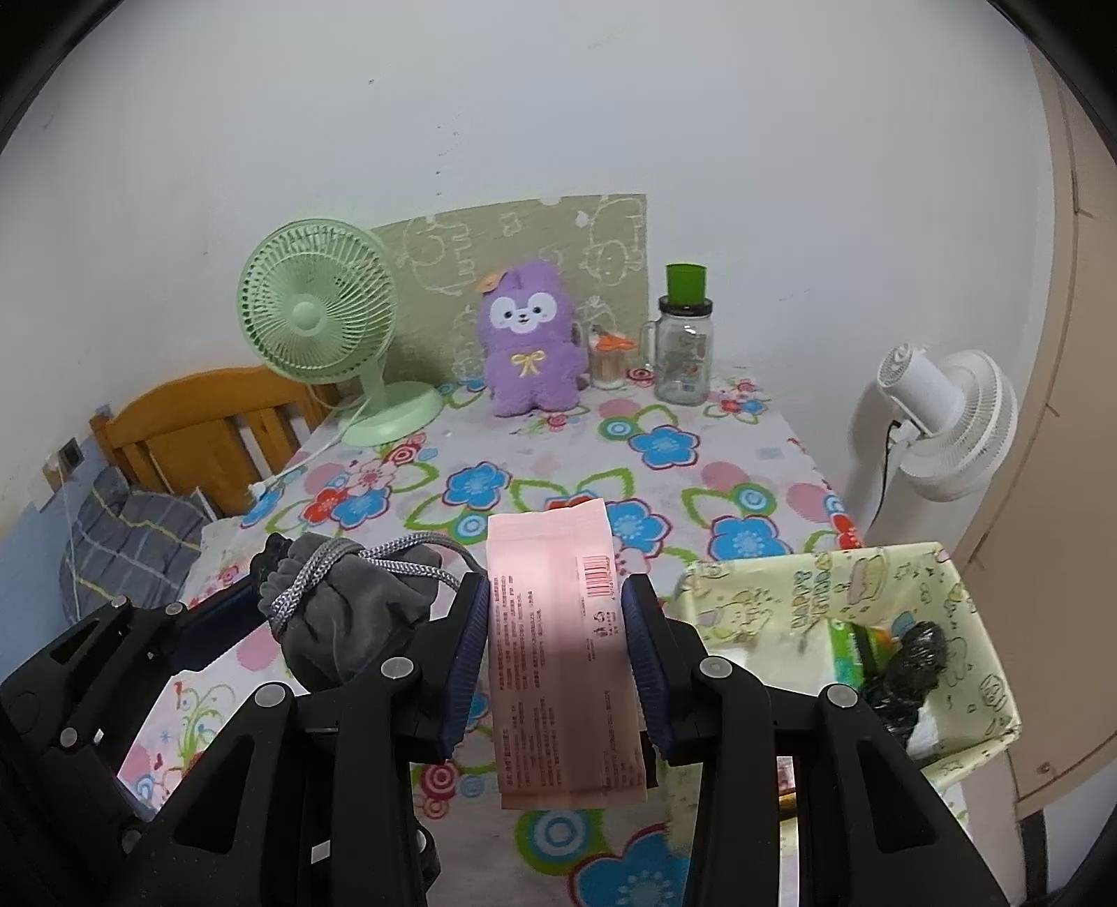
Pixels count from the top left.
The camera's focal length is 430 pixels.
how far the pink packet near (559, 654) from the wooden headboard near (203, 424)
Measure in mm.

1004 millimetres

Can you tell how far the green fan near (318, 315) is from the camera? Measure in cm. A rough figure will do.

41 centimetres

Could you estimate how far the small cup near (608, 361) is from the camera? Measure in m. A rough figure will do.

0.59 metres

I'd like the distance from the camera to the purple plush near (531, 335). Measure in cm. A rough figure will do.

54 centimetres

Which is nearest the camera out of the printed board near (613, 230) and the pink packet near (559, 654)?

the pink packet

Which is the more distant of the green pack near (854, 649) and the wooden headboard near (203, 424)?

the wooden headboard

